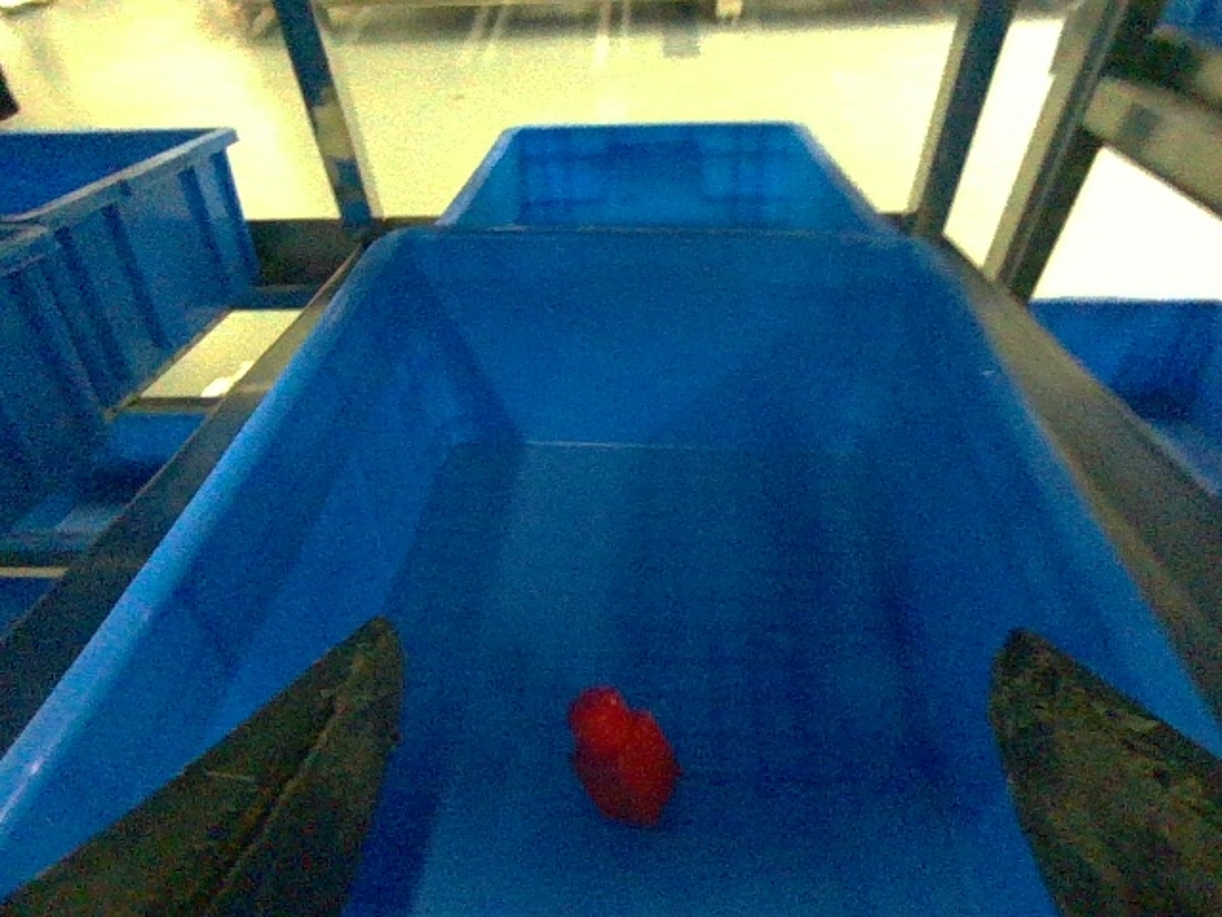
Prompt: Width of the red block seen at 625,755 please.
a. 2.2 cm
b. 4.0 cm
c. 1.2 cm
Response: b

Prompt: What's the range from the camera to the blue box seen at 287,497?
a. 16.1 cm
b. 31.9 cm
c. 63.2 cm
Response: b

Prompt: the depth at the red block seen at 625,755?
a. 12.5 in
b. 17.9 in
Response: a

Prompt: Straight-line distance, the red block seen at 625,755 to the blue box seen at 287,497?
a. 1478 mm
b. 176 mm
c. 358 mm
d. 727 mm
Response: b

